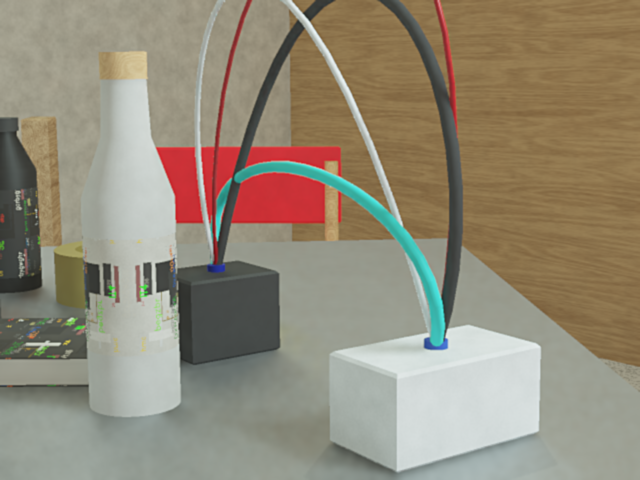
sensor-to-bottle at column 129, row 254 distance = 0.69 meters
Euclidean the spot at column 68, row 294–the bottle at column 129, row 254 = 0.36 meters
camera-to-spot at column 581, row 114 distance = 3.77 meters
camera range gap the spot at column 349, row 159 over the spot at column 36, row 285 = 3.57 meters
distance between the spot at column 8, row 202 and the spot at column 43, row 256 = 0.23 meters
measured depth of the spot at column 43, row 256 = 1.29 meters
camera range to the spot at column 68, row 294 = 1.02 meters
